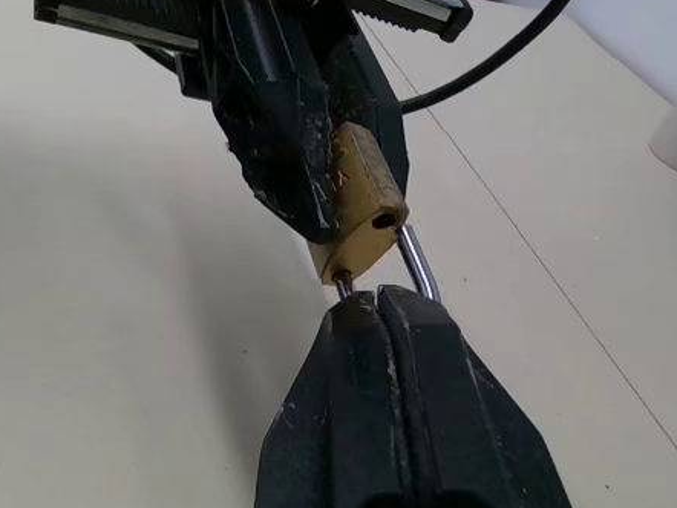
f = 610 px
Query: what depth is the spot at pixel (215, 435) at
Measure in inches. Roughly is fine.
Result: Close to 10 inches.
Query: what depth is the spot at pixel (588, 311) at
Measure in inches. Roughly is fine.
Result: Close to 16 inches.
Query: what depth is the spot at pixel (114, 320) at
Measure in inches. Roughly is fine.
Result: Close to 11 inches.
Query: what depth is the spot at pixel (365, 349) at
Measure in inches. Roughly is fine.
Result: Close to 3 inches.
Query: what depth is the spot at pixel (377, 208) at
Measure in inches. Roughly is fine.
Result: Close to 4 inches.
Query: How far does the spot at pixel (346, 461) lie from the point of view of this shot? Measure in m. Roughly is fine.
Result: About 0.06 metres from the camera.
